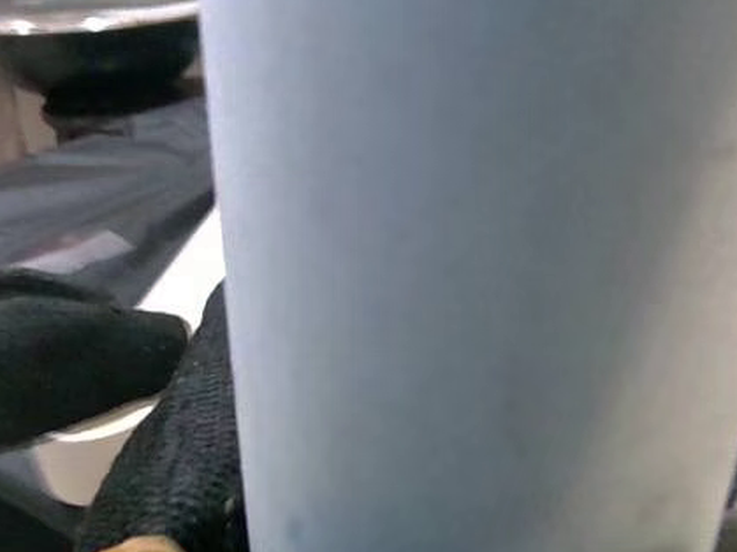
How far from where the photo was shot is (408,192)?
51 mm

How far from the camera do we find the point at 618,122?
0.048 m

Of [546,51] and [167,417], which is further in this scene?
[167,417]

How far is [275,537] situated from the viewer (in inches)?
2.43

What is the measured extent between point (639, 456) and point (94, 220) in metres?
0.533

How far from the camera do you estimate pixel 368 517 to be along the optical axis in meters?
0.061

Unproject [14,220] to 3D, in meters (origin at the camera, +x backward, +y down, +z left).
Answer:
(-0.537, -0.042, 0.270)

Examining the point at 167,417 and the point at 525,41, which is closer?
the point at 525,41

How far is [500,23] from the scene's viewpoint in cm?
4.5

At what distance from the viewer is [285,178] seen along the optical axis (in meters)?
0.054

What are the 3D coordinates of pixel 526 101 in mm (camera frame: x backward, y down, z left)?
(-47, -12, -11)

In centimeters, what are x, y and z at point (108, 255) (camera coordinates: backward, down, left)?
(-48.0, -1.4, 17.7)

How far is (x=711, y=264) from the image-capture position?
5.3 centimetres

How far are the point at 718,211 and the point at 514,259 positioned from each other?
0.015m

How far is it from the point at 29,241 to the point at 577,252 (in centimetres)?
52.1

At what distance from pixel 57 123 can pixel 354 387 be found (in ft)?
3.154

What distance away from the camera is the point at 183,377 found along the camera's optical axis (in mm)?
74

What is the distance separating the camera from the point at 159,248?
488 millimetres

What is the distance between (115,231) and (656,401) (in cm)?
50.7
